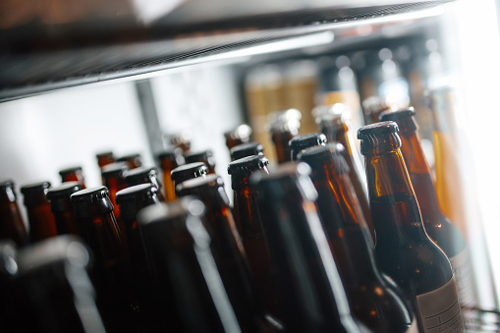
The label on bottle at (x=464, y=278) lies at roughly 0.52 m from the camera.
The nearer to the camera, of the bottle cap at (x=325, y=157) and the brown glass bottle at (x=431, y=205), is the bottle cap.
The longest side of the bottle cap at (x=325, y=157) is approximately 0.03 m.
